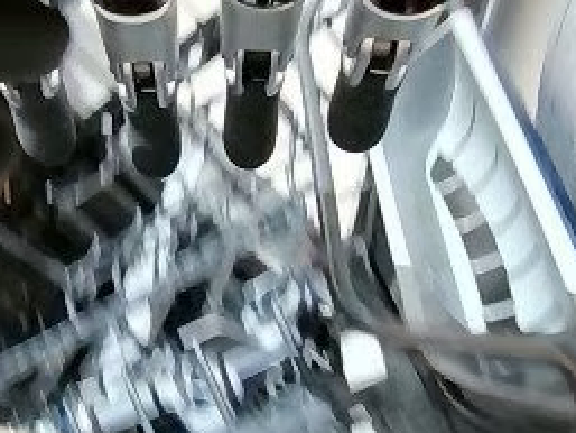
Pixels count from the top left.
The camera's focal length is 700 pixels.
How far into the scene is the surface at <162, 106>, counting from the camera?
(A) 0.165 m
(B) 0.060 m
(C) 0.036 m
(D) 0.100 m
A
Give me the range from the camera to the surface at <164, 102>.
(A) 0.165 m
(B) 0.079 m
A
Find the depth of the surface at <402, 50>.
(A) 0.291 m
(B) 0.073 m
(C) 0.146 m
C
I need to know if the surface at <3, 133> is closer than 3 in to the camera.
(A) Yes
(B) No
A
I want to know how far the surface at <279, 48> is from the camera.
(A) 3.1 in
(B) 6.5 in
B
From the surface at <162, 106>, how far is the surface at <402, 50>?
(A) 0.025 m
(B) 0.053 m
B
